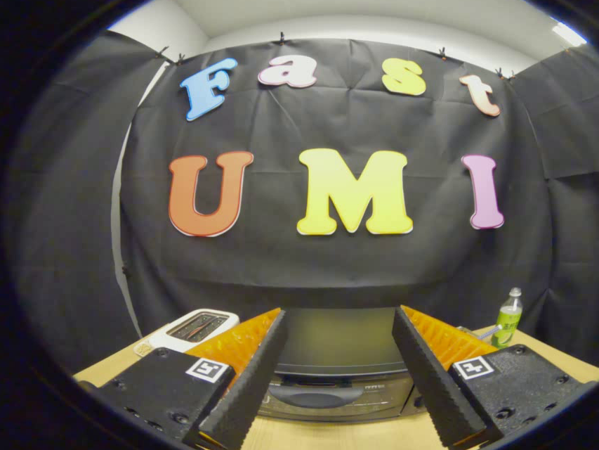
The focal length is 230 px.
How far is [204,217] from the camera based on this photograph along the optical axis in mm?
658

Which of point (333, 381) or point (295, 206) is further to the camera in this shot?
point (295, 206)

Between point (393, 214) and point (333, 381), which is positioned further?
point (393, 214)

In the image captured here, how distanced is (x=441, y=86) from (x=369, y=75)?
328mm

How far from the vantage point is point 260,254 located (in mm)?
634

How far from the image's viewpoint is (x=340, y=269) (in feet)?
2.001

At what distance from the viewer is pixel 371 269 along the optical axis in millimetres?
601

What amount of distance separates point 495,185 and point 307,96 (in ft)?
2.548

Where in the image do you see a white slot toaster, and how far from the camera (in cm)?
[194, 327], 37.2 cm

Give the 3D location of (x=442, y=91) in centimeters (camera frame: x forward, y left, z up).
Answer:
(63.1, -55.1, 64.5)

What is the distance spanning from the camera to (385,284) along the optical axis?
59.1 cm

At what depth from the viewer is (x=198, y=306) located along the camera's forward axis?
63.6 cm

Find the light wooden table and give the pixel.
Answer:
(336, 442)

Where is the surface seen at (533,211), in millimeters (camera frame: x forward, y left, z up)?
(536, -933, 65)

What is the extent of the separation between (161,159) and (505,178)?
129.8cm

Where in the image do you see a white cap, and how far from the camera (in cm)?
[516,292], 31.0 cm

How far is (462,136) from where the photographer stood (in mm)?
607

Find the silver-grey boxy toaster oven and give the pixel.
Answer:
[338,362]

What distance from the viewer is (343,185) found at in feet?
2.111

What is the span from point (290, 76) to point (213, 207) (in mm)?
616

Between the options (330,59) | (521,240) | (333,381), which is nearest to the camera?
(333,381)
